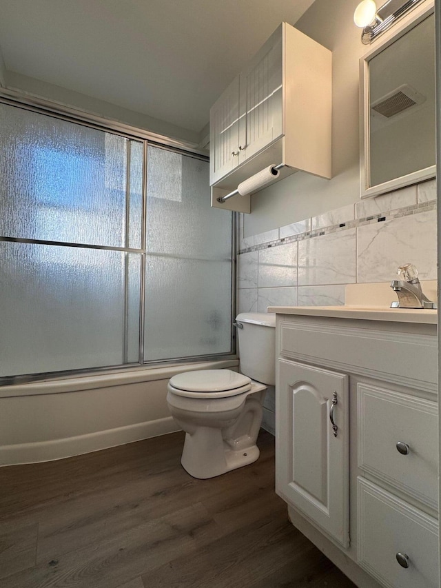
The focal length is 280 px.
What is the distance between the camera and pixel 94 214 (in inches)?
67.2

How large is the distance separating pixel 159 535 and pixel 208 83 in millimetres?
2549

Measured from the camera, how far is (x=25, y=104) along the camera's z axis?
1.52m

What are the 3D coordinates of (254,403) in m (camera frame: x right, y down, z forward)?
(0.18, 0.59, 1.53)

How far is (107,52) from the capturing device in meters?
1.75

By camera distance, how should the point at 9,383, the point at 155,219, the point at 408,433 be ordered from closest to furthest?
the point at 408,433 < the point at 9,383 < the point at 155,219

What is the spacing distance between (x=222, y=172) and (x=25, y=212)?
1.12 m

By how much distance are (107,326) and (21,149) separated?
1.07 metres

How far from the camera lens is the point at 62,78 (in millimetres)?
1951

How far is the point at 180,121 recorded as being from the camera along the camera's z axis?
239 cm

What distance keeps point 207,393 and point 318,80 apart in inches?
60.9

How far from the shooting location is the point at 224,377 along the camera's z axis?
1.45 m

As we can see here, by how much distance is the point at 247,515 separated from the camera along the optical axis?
3.60 ft

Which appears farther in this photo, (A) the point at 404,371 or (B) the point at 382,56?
(B) the point at 382,56

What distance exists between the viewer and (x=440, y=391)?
1.05 feet

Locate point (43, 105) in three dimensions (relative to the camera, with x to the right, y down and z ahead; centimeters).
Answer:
(-97, -103, 156)

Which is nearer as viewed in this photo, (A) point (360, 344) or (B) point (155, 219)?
(A) point (360, 344)

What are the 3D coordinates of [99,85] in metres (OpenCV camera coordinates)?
(-0.86, -1.48, 2.02)

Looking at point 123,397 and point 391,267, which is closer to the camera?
point 391,267

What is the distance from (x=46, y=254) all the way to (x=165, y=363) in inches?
37.7

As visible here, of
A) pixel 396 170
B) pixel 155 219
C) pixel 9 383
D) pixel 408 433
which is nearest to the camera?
pixel 408 433

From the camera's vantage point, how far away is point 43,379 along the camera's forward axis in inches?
60.1

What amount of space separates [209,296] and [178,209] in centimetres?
65
